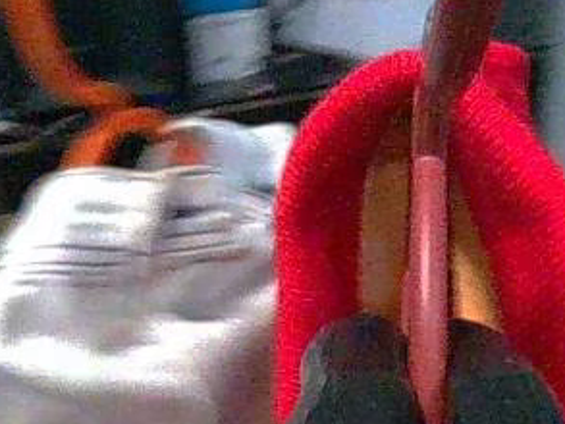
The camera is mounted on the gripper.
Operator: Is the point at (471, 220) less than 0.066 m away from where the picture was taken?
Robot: No
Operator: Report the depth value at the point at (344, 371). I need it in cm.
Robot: 7.6 cm
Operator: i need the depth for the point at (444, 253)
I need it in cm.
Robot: 9.7 cm
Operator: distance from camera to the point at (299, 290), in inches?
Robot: 5.0 in
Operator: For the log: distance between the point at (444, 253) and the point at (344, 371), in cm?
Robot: 2.7 cm
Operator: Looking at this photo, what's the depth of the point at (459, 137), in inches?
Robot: 4.4 in
